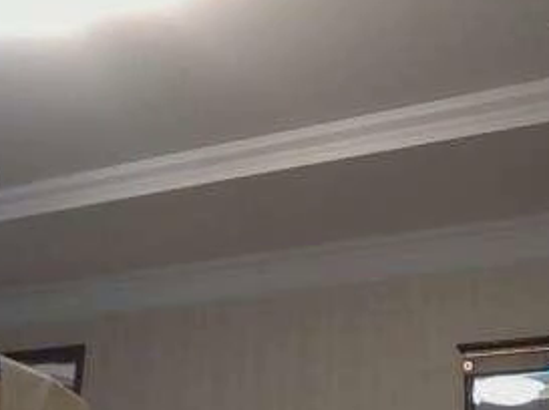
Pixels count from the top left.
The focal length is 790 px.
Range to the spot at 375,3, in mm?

2506 millimetres

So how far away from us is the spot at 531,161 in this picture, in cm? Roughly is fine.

317 centimetres

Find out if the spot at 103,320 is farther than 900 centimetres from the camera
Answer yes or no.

no

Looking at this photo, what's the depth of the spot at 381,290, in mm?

4034 millimetres

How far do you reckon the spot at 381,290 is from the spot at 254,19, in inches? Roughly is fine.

73 inches

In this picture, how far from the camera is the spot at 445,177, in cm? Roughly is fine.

337 centimetres

